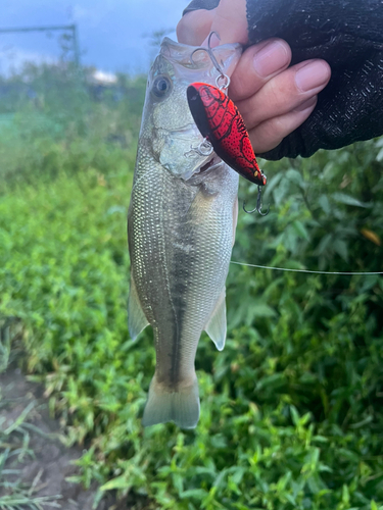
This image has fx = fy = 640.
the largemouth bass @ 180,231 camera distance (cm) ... 35
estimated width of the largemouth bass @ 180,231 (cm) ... 6
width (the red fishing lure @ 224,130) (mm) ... 18
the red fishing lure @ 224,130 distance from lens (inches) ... 11
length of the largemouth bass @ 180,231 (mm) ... 206
